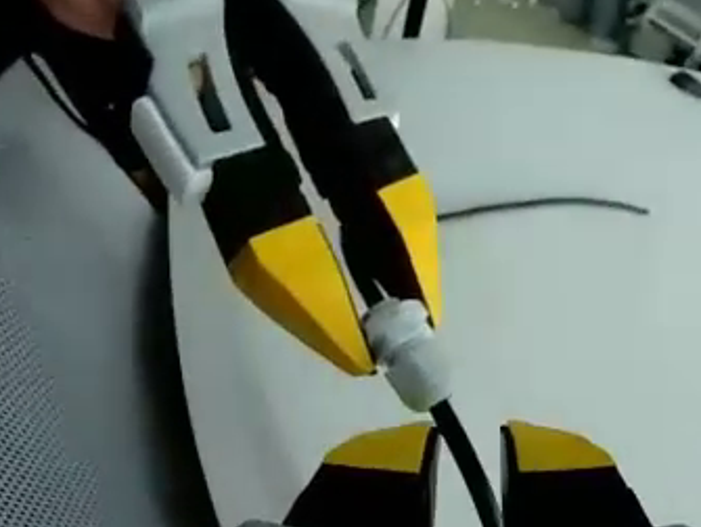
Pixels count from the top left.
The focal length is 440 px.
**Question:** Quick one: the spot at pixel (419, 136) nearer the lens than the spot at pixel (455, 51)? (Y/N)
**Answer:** Y

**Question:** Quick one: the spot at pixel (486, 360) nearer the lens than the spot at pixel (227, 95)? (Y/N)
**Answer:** N

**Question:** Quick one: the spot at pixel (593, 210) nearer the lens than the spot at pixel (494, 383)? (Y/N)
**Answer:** N

